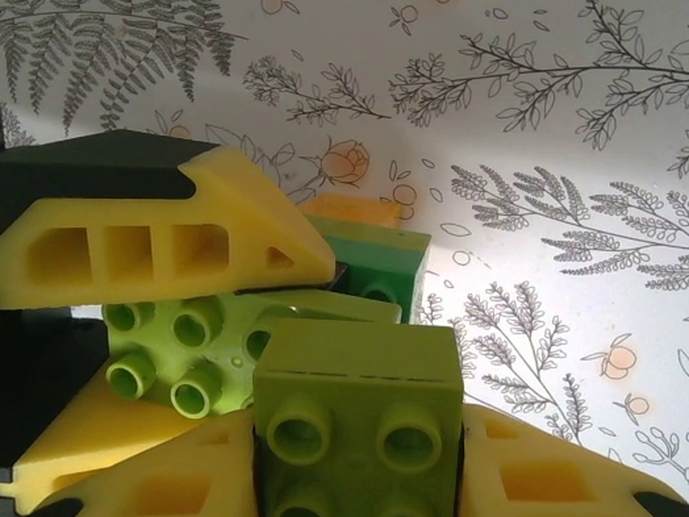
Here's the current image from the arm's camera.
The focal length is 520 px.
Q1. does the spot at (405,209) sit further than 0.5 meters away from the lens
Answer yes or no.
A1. No

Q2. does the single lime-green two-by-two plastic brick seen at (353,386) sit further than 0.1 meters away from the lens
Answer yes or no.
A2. No

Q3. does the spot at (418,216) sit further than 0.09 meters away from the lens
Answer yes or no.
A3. Yes

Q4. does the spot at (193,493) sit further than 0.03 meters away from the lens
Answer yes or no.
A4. Yes

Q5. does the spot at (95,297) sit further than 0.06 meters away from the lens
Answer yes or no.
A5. Yes

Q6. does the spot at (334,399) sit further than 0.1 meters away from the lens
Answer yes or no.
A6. No

